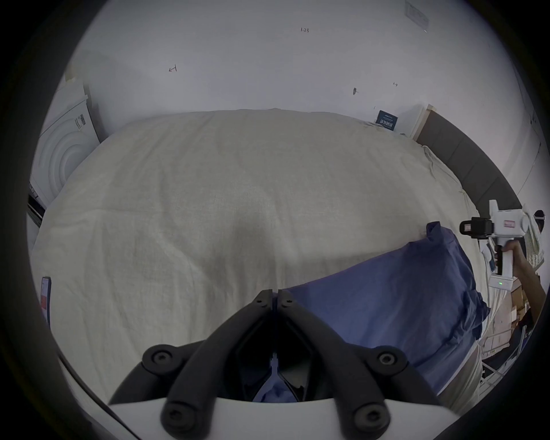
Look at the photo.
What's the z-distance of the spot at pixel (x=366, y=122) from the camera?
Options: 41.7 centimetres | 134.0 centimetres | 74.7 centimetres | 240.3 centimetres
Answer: 74.7 centimetres
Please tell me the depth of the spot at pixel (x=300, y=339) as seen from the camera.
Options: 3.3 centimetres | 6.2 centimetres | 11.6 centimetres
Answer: 6.2 centimetres
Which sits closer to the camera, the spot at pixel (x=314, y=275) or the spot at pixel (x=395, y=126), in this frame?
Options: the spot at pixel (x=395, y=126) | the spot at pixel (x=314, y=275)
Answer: the spot at pixel (x=314, y=275)
